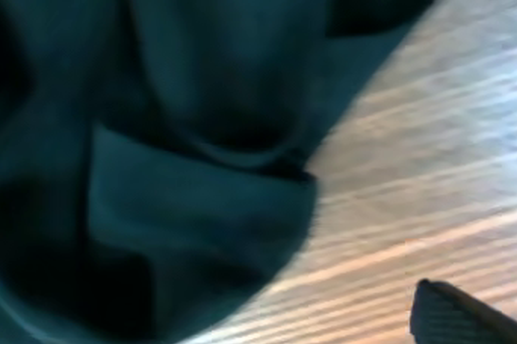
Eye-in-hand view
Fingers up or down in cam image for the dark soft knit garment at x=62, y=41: Up.
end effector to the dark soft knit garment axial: 2 inches.
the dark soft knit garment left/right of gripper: Left.
